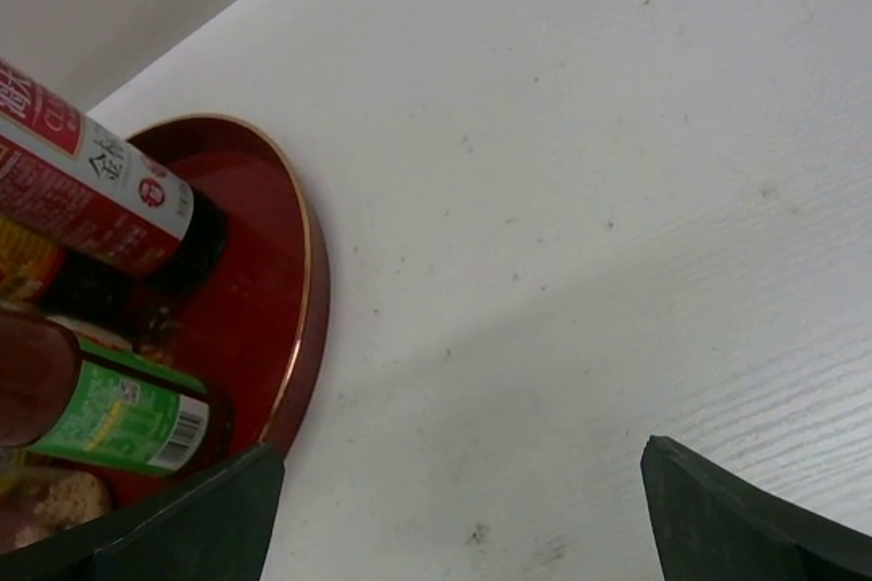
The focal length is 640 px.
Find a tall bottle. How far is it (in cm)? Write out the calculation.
Location: (53, 171)
Edges: (37, 229), (104, 128)
Size in pixels = √((104 − 37)² + (229 − 128)²) = 121 px
Physical size ≈ 5.8 cm
Depth = focal length × physical size / size in pixels = 640 × 5.8 / 121 = 30.7 cm
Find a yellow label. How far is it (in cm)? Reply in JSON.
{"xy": [12, 262], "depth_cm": 33.9}
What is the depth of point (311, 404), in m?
0.303
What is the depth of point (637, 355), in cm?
24.0
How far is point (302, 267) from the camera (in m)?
0.328
